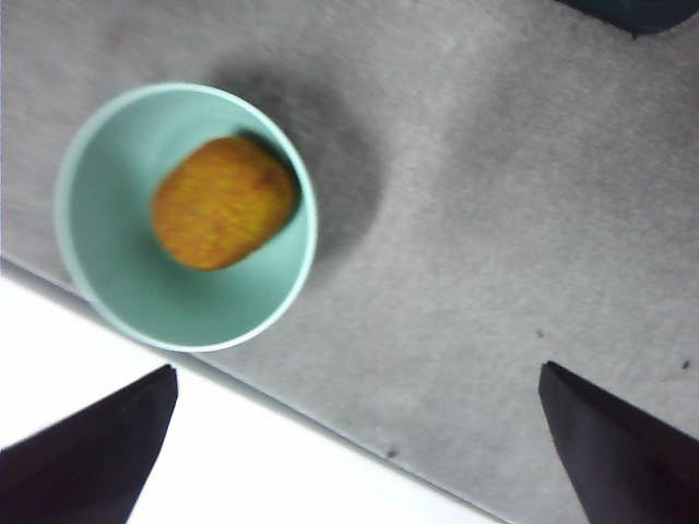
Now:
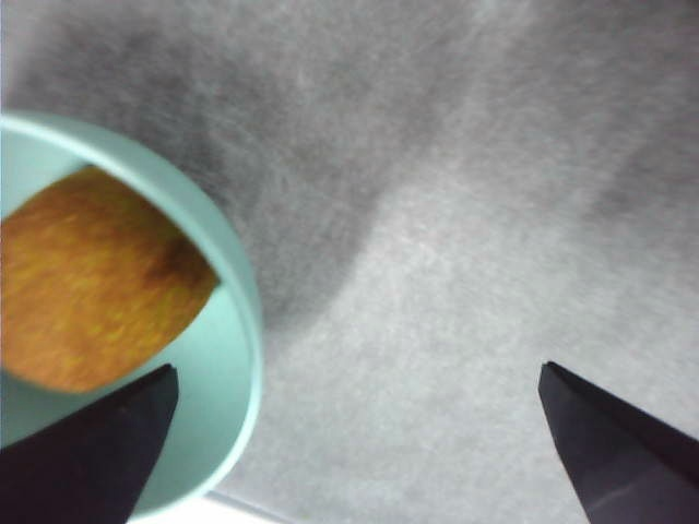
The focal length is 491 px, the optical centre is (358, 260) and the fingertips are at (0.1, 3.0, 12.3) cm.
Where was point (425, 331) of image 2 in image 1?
[428, 257]
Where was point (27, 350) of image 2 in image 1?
[185, 230]
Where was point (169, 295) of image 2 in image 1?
[267, 196]
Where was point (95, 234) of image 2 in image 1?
[232, 157]
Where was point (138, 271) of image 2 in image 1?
[251, 178]
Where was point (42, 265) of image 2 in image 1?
[202, 175]
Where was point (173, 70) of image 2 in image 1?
[274, 92]
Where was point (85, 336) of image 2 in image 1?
[219, 220]
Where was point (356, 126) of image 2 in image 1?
[377, 116]
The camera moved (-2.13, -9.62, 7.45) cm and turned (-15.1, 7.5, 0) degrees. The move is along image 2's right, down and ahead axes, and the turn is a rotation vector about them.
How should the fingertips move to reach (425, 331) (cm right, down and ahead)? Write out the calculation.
Same point in image 1: (428, 257)
Lens distortion: small
With the camera's turn undone = (428, 257) rotated by (15.1, -7.5, 0) degrees = (364, 125)
Disparity in y = 125 - 331 = -206 px
Pixels from centre = 125 - 260 = -135 px
Depth = (focal length · move down - pixels from centre · move ahead) / disparity = (491 · (-9.62) - (-135) · 7.45) / (-206) = (-4723.42 - (-1005.75)) / (-206) = -3717.67 / (-206) = 18.0 cm
Right of the camera = (x - centre x) · depth / focal length = (425 - 358) · 18.0 / 491 = 2.5 cm
Down from the camera = (y - centre y) · depth / focal length = (331 - 260) · 18.0 / 491 = 2.6 cm
From the fingertips = (right, down, depth) - fingertips = (2.5, 2.6, 18.0) - (0.1, 3.0, 12.3) = (2.4, -0.4, 5.7) cm
Would closing now pinch that exact spot? no
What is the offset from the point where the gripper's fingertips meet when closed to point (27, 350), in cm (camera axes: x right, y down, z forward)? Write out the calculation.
Same point in image 1: (185, 230)
Lens distortion: small
With the camera's turn undone = (185, 230) rotated by (15.1, -7.5, 0) degrees = (96, 89)
Disparity in y = 89 - 350 = -261 px
Pixels from centre = 89 - 260 = -171 px
Depth = (focal length · move down - pixels from centre · move ahead) / disparity = (491 · (-9.62) - (-171) · 7.45) / (-261) = (-4723.42 - (-1273.95)) / (-261) = -3449.47 / (-261) = 13.2 cm
Right of the camera = (x - centre x) · depth / focal length = (27 - 358) · 13.2 / 491 = -8.9 cm
Down from the camera = (y - centre y) · depth / focal length = (350 - 260) · 13.2 / 491 = 2.4 cm
From the fingertips = (right, down, depth) - fingertips = (-8.9, 2.4, 13.2) - (0.1, 3.0, 12.3) = (-9.0, -0.6, 0.9) cm
Would closing now pinch that exact spot? no
